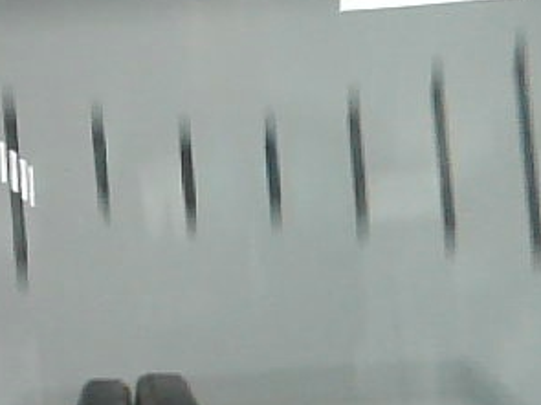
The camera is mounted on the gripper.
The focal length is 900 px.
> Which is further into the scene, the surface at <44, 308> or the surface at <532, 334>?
the surface at <532, 334>
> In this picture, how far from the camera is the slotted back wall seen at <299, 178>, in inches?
45.1 in
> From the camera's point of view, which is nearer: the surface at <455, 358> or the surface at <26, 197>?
the surface at <26, 197>
